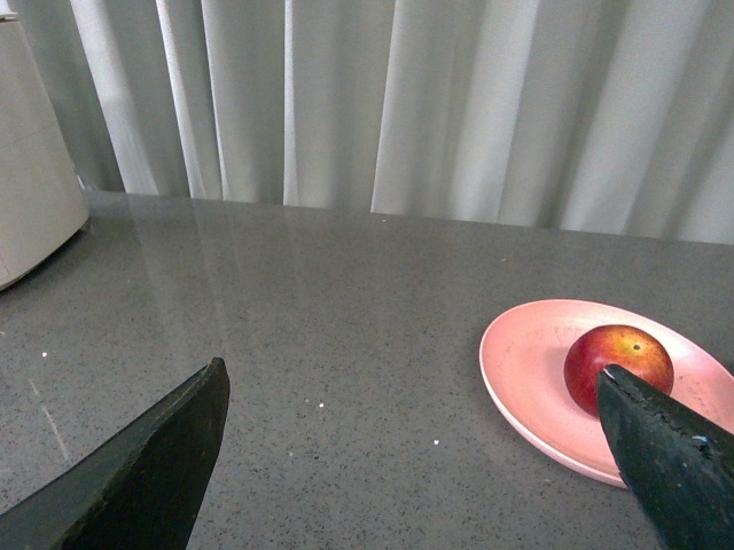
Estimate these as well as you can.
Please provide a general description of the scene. The photograph shows a dark grey, speckled surface with a pink plate on the right that holds a round, red fruit. A large, pale object stands at the left edge, and a light grey curtain hangs in the background. Two dark gripper fingers extend into view from the lower corners.
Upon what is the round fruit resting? The round fruit is resting on a pink plate.
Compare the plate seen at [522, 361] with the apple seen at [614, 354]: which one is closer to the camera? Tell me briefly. The apple.
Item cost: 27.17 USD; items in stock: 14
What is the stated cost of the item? The stated cost of the item is 27.17 USD.
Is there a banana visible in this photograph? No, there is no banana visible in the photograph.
